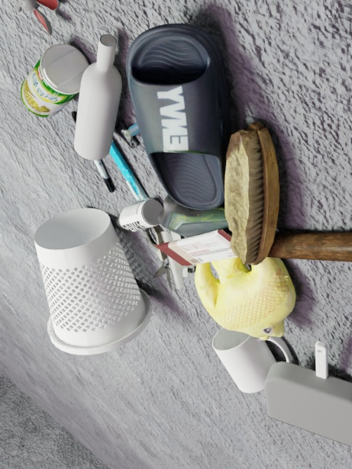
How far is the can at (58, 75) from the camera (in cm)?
96.1
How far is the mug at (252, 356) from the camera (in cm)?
108.6
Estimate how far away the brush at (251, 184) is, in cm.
80.8
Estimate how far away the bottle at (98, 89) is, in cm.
91.0
